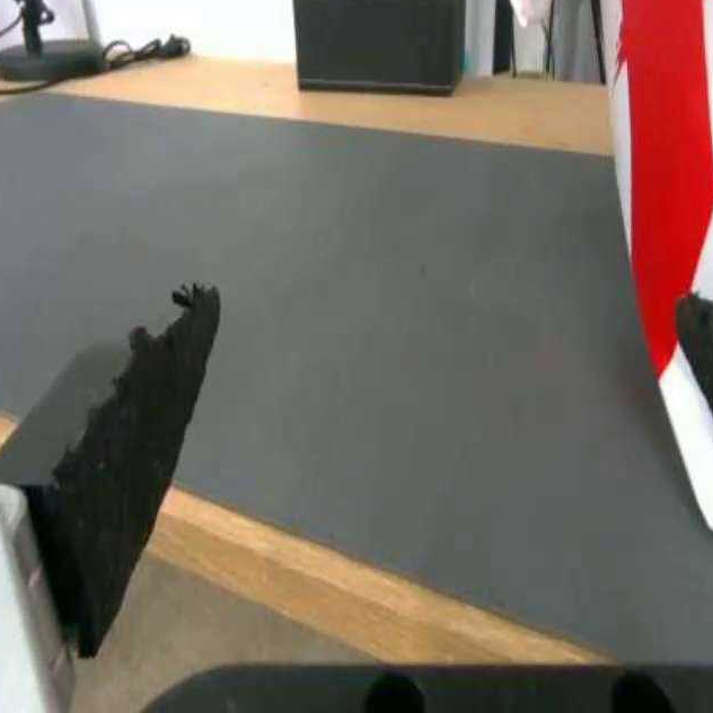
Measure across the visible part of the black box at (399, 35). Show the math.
True span ≈ 21.0 cm
Edge pixels: (296, 34), (464, 37)
Span in pixels = √((464 − 296)² + (37 − 34)²) = 168 px
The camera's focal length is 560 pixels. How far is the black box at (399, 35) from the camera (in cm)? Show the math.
Distance = focal length × true span ÷ span in pixels = 560 × 21.0 ÷ 168 = 70.0 cm
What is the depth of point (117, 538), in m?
0.089
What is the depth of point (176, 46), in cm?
92.9
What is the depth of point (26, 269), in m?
0.376
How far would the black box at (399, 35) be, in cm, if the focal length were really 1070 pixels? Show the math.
Distance = focal length × true span ÷ span in pixels = 1070 × 21.0 ÷ 168 = 133.8 cm
